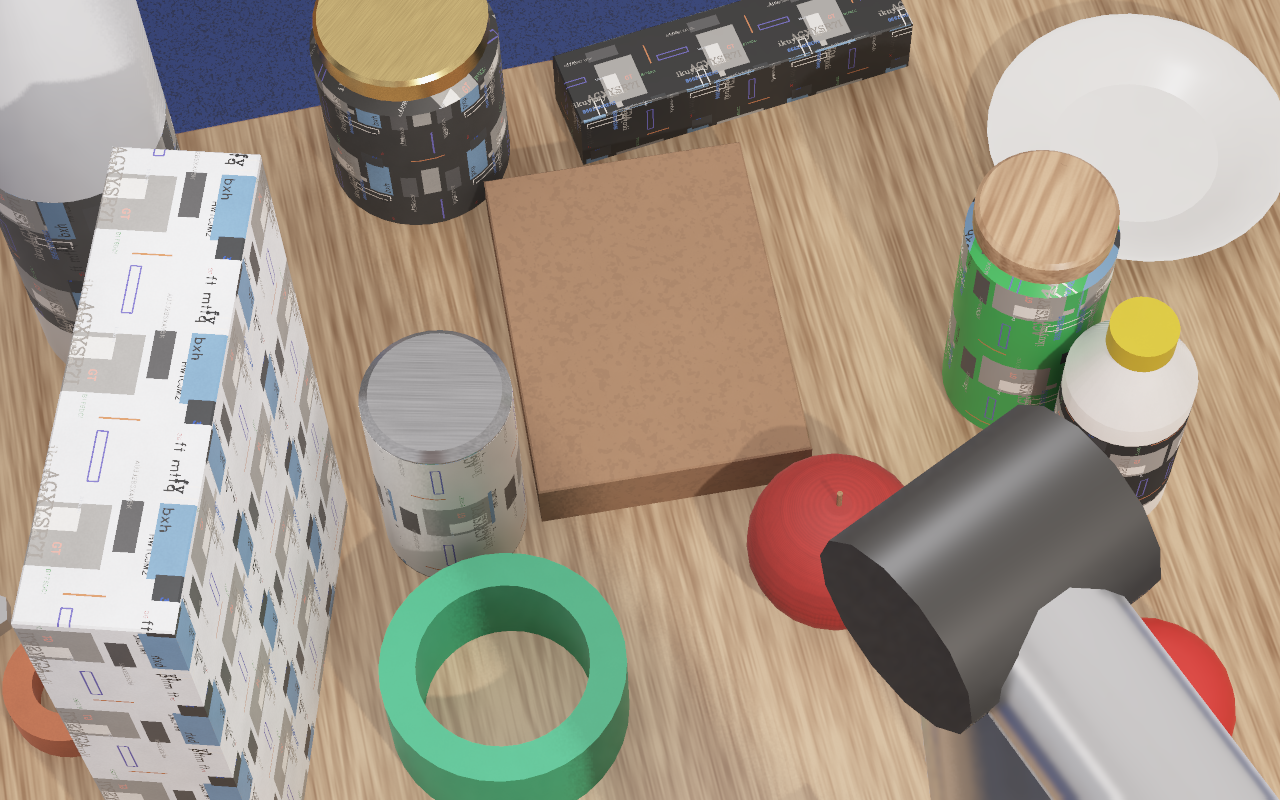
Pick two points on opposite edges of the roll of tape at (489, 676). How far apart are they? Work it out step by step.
Physical span ≈ 10.7 cm
Edges: (379, 676), (627, 676)
Apparent span = 627 - 379 = 248 px
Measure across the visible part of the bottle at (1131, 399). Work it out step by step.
Physical span ≈ 5.6 cm
Edges: (1062, 377), (1187, 418)
Apparent span = √((1187 - 1062)² + (418 - 377)²) = 132 px
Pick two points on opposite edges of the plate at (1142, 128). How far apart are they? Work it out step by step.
Physical span ≈ 14.8 cm
Edges: (1031, 44), (1261, 217)
Apparent span = √((1261 - 1031)² + (217 - 44)²) = 288 px
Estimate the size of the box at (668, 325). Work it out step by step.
Physical span ≈ 12.8 cm
Edges: (512, 353), (778, 306)
Apparent span = √((778 - 512)² + (353 - 306)²) = 270 px
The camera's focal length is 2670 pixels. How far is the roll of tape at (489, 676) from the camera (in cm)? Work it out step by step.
Distance = focal length × physical span / apparent span = 2670 × 10.7 / 248 = 115.2 cm
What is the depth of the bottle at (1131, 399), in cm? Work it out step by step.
Distance = focal length × physical span / apparent span = 2670 × 5.6 / 132 = 113.3 cm
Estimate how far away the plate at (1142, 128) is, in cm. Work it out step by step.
Distance = focal length × physical span / apparent span = 2670 × 14.8 / 288 = 137.2 cm
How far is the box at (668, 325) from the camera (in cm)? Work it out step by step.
Distance = focal length × physical span / apparent span = 2670 × 12.8 / 270 = 126.6 cm
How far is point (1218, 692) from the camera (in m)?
1.129
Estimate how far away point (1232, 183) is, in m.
1.321
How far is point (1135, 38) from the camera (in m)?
1.359
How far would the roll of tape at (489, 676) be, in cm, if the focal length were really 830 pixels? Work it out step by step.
Distance = focal length × physical span / apparent span = 830 × 10.7 / 248 = 35.8 cm
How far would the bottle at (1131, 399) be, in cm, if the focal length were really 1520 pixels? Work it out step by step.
Distance = focal length × physical span / apparent span = 1520 × 5.6 / 132 = 64.5 cm
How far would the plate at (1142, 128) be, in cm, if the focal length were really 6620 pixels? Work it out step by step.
Distance = focal length × physical span / apparent span = 6620 × 14.8 / 288 = 340.2 cm
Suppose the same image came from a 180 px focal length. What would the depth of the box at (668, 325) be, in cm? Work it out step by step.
Distance = focal length × physical span / apparent span = 180 × 12.8 / 270 = 8.5 cm
